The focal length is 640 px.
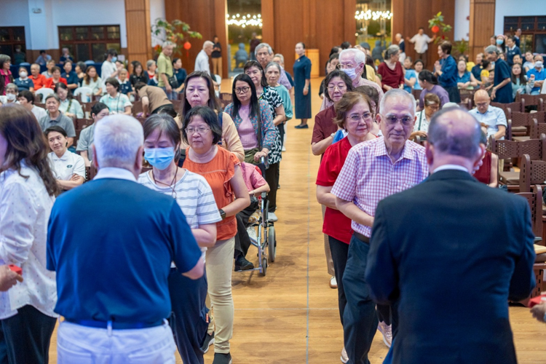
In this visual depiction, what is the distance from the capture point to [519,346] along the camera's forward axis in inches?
172

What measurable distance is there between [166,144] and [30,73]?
20.5 meters

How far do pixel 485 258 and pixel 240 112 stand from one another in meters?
4.37

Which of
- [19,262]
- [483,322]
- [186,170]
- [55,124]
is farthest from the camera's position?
[55,124]

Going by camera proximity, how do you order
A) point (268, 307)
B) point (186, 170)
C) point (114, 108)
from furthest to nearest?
point (114, 108) > point (268, 307) > point (186, 170)

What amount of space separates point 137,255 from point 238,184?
1.74m

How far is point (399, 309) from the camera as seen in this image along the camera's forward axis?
2.21 metres

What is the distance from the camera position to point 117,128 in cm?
223

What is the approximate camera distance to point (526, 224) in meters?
2.14

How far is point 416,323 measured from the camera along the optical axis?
213 centimetres

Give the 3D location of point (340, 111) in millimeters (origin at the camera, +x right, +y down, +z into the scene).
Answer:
(406, -423, 3861)

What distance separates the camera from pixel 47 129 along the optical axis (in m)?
6.30

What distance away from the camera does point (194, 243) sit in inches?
93.0

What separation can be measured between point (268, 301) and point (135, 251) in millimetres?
3277

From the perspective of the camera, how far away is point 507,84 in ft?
38.7

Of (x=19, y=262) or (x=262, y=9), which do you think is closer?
(x=19, y=262)

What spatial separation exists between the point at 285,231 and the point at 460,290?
17.0 feet

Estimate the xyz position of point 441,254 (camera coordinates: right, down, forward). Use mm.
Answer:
(545, 234, 2074)

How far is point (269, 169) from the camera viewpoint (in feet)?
23.1

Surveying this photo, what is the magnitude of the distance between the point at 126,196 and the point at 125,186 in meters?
0.04

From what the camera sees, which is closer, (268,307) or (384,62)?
(268,307)

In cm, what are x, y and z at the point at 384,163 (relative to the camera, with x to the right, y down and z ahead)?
(56, -9, 324)

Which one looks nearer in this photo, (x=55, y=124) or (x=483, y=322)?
(x=483, y=322)
